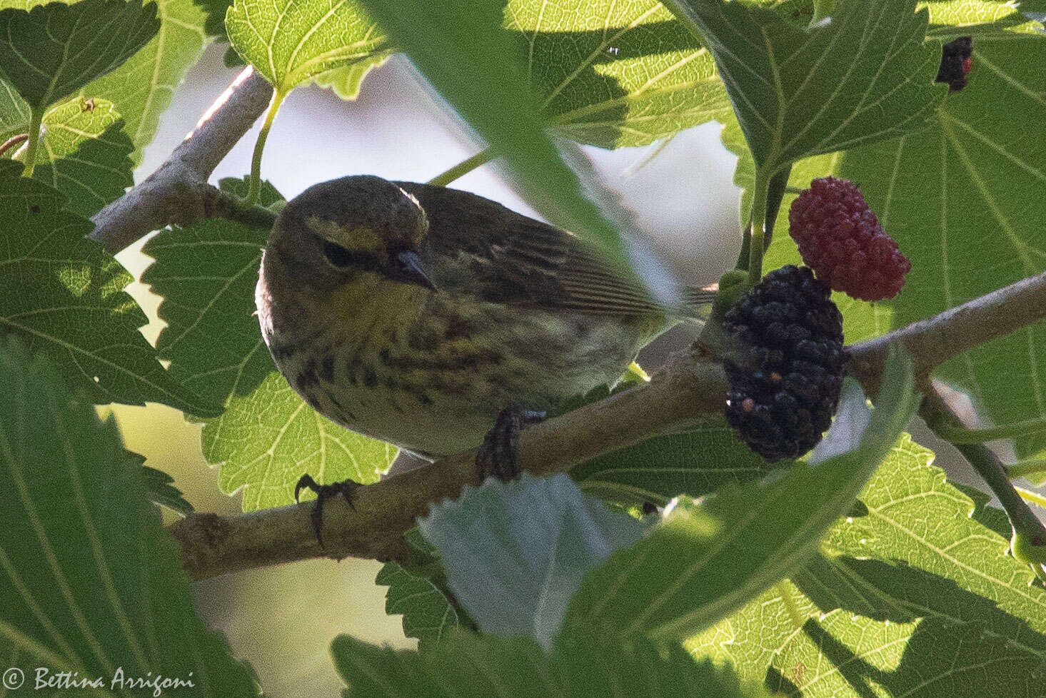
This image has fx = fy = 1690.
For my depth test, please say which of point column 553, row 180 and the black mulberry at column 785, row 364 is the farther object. the black mulberry at column 785, row 364
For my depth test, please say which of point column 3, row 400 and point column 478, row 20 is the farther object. point column 3, row 400
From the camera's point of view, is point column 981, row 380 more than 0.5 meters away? nope
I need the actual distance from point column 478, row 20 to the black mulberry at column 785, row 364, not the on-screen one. approx. 0.126 meters
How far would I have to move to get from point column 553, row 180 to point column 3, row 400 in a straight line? approx. 0.066 meters
